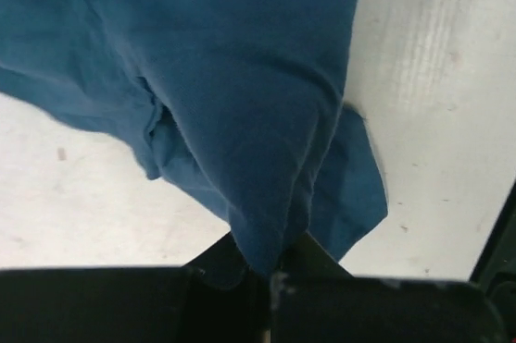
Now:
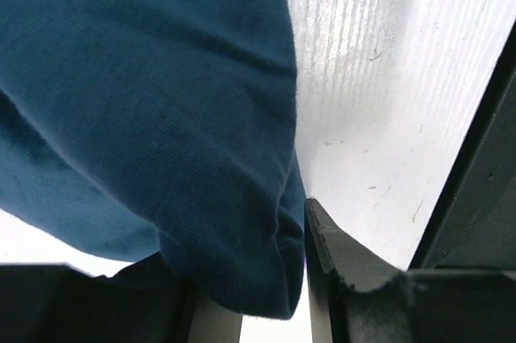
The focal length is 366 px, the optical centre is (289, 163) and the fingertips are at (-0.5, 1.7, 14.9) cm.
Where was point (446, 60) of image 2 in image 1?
[505, 112]
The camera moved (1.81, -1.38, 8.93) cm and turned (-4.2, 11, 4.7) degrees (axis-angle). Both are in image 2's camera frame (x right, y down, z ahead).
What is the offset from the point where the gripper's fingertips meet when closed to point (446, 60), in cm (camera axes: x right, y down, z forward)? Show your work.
Match in image 1: (505, 112)
Lens distortion: small
Corrected for the turn = (505, 112) rotated by (4.2, -11, -4.7) degrees = (416, 76)
Shift in x = 416 - 446 = -30 px
Pixels from centre = 416 - 289 = 127 px
Depth = (focal length * move right - pixels from centre * move ahead) / shift = (366 * 1.81 - 127 * 8.93) / (-30) = (662.46 - 1134.11) / (-30) = -471.65 / (-30) = 15.7 cm
Right of the camera = (x - centre x) * depth / focal length = (446 - 289) * 15.7 / 366 = 6.7 cm
Down from the camera = (y - centre y) * depth / focal length = (60 - 163) * 15.7 / 366 = -4.4 cm
From the fingertips = (right, down, depth) - fingertips = (6.7, -4.4, 15.7) - (-0.5, 1.7, 14.9) = (7.2, -6.1, 0.8) cm
Between the fingers? no
